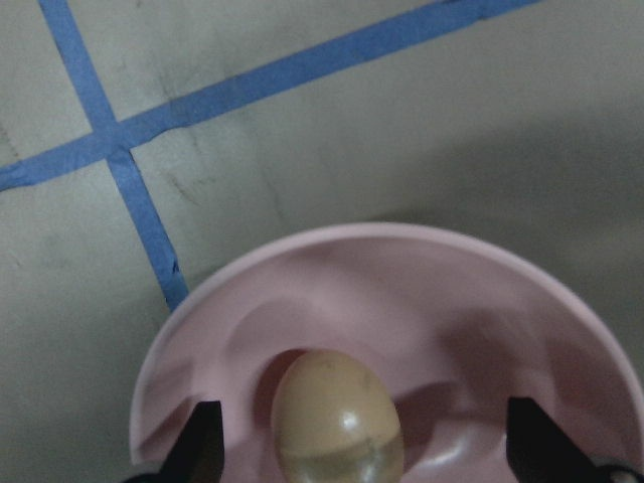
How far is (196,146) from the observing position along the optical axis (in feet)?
0.534

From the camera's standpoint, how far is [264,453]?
166 millimetres

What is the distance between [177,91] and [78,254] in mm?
74

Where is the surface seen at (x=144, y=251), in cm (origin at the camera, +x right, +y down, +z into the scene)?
(-6.8, 0.4, 17.4)

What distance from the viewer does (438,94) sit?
149 mm

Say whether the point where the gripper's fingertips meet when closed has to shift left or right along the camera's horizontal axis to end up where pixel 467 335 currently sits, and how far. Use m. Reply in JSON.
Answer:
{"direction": "right", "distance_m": 0.036}

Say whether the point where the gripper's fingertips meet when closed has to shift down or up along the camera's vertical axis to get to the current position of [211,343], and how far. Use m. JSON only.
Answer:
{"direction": "up", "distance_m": 0.027}

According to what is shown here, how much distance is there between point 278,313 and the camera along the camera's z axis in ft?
0.527

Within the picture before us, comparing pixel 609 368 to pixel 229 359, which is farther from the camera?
pixel 229 359

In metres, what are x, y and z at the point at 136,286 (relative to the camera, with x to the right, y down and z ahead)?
(-0.073, 0.017, 0.178)

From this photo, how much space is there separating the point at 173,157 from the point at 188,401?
83mm

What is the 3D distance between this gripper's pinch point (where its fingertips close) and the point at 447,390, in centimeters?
3.2

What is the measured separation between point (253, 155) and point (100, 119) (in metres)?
0.056

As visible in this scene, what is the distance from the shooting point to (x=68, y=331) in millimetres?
186

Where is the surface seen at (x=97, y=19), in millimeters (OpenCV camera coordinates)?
(-77, -75, 156)

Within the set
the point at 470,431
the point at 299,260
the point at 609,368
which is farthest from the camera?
the point at 470,431

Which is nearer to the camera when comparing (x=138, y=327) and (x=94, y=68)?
(x=94, y=68)

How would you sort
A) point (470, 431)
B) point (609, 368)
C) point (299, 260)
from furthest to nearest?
1. point (470, 431)
2. point (299, 260)
3. point (609, 368)

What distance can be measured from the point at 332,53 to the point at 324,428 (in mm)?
117

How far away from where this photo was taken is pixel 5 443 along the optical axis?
7.97 inches

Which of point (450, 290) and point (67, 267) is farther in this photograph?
point (67, 267)

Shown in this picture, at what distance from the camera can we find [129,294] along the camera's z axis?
0.588 feet

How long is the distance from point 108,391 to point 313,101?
0.142m

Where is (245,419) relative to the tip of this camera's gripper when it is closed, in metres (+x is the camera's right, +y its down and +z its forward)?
(-0.040, 0.004, 0.003)

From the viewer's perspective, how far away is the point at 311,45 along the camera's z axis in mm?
151

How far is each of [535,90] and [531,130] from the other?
12 millimetres

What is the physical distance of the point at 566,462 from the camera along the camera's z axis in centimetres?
11.0
